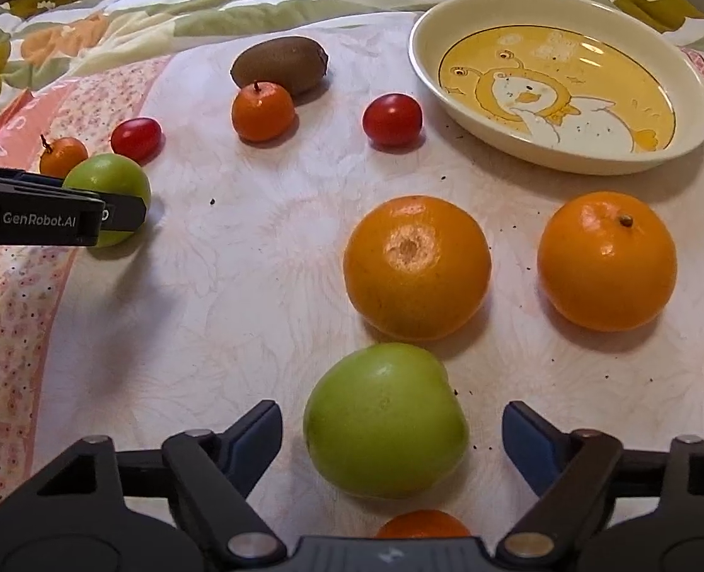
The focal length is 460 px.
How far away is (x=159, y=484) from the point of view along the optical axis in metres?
0.085

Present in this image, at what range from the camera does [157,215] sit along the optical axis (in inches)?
10.27

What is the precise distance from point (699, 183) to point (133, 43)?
0.896 meters

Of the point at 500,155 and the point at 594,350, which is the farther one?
the point at 500,155

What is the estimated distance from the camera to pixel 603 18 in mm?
282

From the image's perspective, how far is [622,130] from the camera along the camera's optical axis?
9.61 inches

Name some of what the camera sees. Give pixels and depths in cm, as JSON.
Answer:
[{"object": "kiwi", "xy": [278, 63], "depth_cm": 27.8}, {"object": "plate", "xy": [692, 99], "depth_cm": 23.0}]

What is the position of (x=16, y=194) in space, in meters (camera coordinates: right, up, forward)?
(-0.120, 0.033, 0.133)

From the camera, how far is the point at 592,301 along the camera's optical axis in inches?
6.62

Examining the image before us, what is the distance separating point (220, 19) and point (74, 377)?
0.732m

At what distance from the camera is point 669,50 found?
0.249 meters

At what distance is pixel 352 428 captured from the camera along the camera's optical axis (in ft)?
0.462

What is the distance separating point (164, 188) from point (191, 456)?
22.5cm

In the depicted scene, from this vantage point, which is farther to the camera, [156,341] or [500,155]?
[500,155]

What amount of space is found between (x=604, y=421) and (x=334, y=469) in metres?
0.115

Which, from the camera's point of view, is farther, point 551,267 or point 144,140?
point 144,140

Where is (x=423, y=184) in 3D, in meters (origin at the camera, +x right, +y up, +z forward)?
(0.038, 0.054, 0.244)

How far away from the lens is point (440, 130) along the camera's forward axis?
26.4cm
